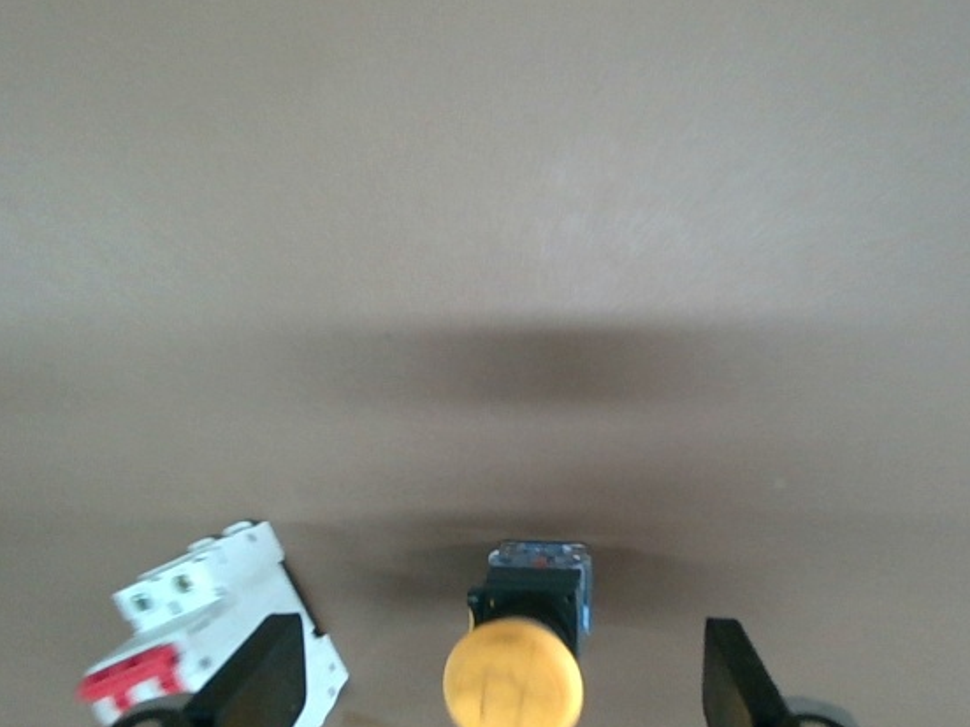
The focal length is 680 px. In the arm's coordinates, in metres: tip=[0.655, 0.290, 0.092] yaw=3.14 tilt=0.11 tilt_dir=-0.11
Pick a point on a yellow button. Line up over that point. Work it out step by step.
Yellow button: at (510, 676)
Going straight down, the gripper lands at: (552, 520)
Gap right in the image ≈ -0.003 m
Gap up in the image ≈ -0.020 m
Image right, in the arm's axes = (cos(yaw), sin(yaw)) = (cos(3.14), sin(3.14)) = (-1.000, 0.002)
Image up, in the arm's axes = (-sin(yaw), cos(yaw)) = (-0.002, -1.000)
Move = gap right × image right + gap up × image up = -0.003 × (-1.000, 0.002) + (-0.020) × (-0.002, -1.000) = (0.003, 0.020) m
New position = tip + move = (0.655, 0.290) + (0.003, 0.020) = (0.658, 0.310) m
Distance to move = √(0.003² + 0.020²) = 0.02022 m
Lined up to begin with (within 0.02 m)? 0.02022 ≥ 0.02, so no
